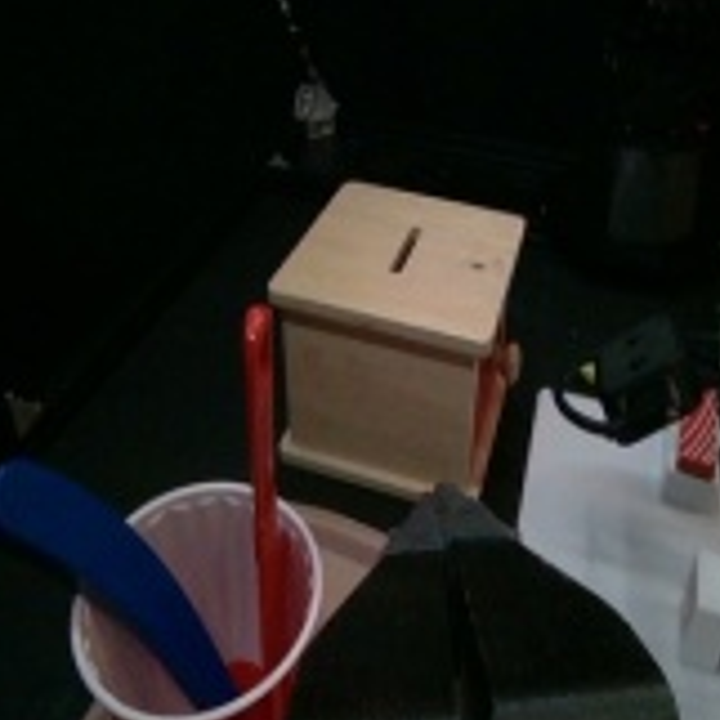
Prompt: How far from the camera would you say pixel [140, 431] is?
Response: 21.3 inches

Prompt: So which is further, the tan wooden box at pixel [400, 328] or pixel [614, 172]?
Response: pixel [614, 172]

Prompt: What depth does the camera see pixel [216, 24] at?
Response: 28.9 inches

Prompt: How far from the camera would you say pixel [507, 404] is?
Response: 21.2 inches

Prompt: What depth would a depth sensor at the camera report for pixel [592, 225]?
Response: 27.4 inches

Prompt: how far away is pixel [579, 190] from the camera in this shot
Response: 29.7 inches

